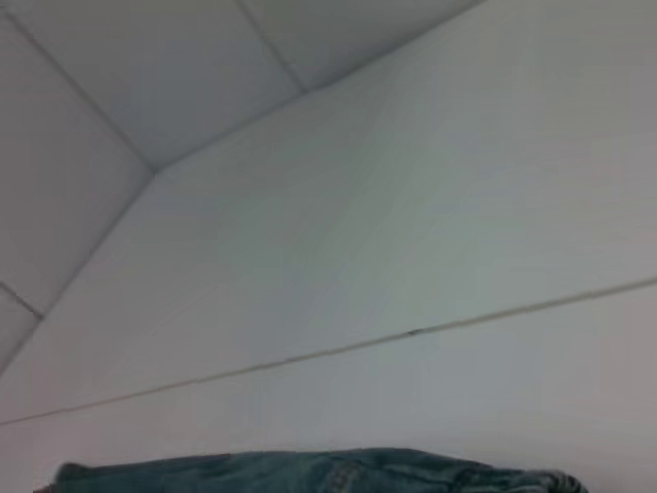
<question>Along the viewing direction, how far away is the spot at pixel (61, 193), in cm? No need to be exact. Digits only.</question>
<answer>102</answer>
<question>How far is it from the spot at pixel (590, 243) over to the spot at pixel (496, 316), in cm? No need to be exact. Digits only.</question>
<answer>7</answer>
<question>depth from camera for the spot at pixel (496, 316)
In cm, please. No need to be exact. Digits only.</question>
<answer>39</answer>
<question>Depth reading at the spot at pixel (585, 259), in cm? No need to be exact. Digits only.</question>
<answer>38</answer>
